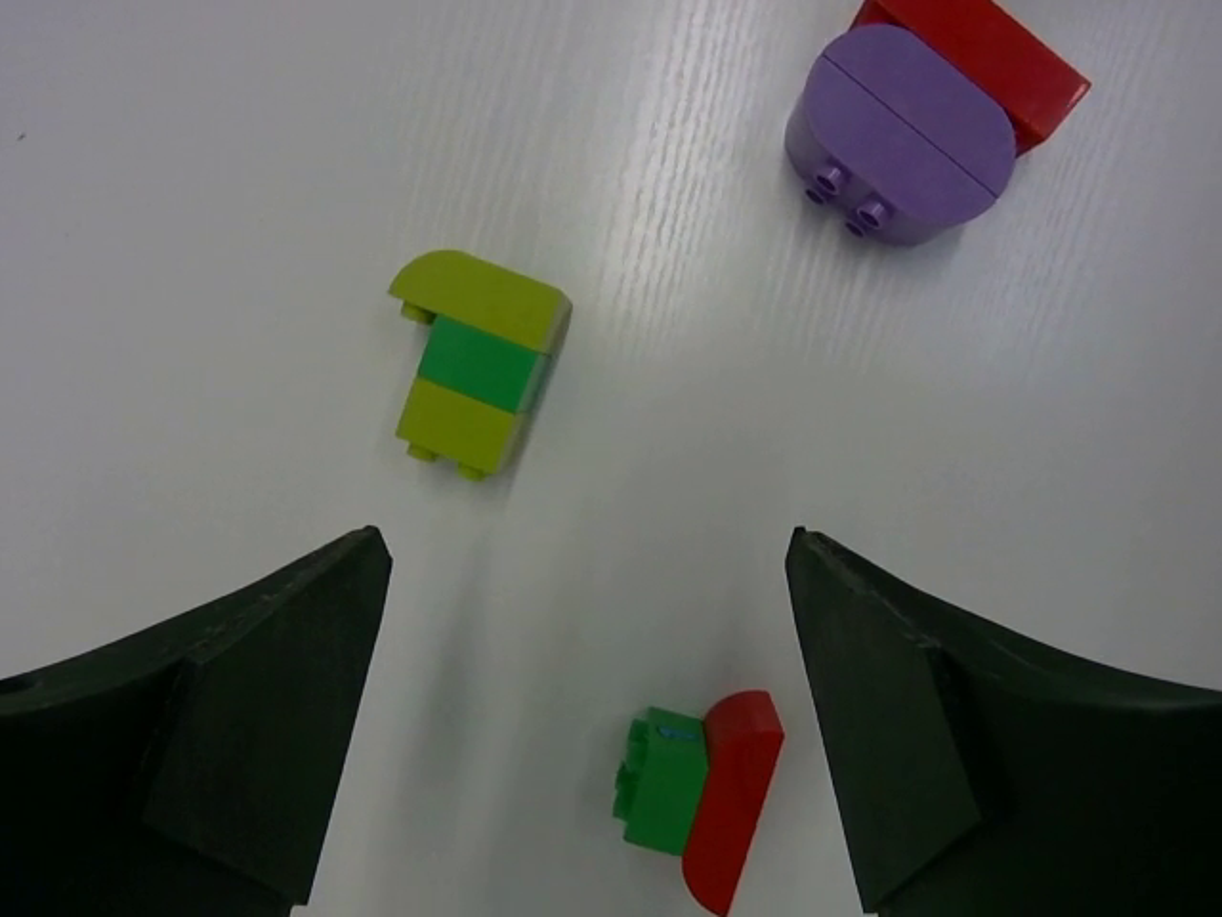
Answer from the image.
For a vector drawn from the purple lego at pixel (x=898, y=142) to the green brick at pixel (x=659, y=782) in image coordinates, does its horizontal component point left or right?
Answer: left
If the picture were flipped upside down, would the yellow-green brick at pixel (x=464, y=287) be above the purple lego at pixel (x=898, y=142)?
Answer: yes
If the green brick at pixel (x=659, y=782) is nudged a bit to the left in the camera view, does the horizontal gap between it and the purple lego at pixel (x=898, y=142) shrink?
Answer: no
